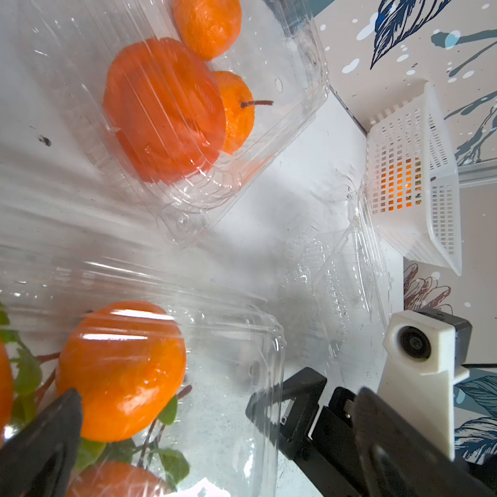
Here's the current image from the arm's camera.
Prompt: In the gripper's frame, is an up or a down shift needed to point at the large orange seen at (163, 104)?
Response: up

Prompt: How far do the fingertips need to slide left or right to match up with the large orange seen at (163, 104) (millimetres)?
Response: 28 mm to the left

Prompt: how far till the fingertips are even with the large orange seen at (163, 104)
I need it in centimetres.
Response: approximately 10.1 cm

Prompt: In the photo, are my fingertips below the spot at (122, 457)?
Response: no

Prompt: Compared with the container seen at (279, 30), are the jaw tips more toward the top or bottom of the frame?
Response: bottom

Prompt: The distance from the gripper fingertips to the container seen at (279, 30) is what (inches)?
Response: approximately 16.0 in

